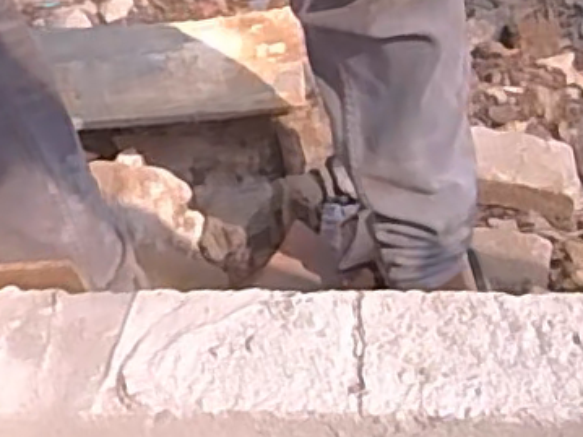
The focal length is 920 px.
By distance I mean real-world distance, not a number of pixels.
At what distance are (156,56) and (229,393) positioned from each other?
58.6 centimetres

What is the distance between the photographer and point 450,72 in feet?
2.202

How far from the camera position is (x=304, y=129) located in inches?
38.20

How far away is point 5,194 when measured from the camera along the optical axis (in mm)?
657

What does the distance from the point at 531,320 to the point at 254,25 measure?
603 mm

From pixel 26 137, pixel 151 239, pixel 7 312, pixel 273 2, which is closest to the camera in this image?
pixel 7 312

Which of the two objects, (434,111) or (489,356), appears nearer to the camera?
(489,356)

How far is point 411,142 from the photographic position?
0.675 metres

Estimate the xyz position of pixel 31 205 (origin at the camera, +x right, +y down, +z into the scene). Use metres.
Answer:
(-0.181, -0.009, 0.669)

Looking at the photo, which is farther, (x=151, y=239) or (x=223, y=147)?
(x=223, y=147)

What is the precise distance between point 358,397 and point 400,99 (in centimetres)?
28.4

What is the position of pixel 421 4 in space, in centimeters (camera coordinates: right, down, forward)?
(8.8, -14.5, 61.6)

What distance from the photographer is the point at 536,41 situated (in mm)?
1087

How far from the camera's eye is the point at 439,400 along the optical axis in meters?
0.435

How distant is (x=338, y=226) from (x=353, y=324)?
0.466 metres

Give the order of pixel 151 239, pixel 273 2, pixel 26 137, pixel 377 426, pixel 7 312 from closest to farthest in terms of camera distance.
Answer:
pixel 377 426, pixel 7 312, pixel 26 137, pixel 151 239, pixel 273 2

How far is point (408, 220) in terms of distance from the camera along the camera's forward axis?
732mm

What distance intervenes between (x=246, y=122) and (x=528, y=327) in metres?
0.608

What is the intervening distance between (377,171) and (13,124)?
0.850 ft

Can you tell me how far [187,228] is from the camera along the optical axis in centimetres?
90.9

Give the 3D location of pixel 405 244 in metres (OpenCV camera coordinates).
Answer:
(0.095, 0.022, 0.759)

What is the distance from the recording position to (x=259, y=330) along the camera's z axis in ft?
1.553
